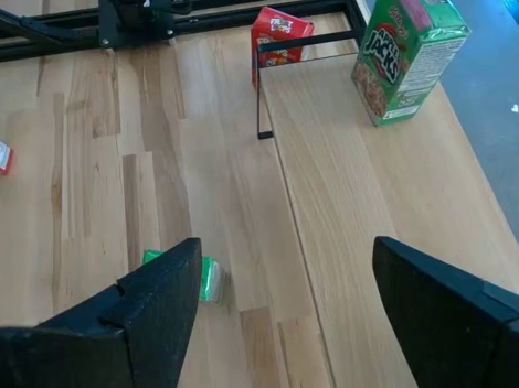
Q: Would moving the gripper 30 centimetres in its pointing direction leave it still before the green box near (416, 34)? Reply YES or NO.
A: NO
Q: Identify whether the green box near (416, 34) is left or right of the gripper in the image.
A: right
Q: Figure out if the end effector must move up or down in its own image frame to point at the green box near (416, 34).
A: up
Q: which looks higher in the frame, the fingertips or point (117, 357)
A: the fingertips
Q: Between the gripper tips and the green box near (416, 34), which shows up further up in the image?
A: the green box near (416, 34)
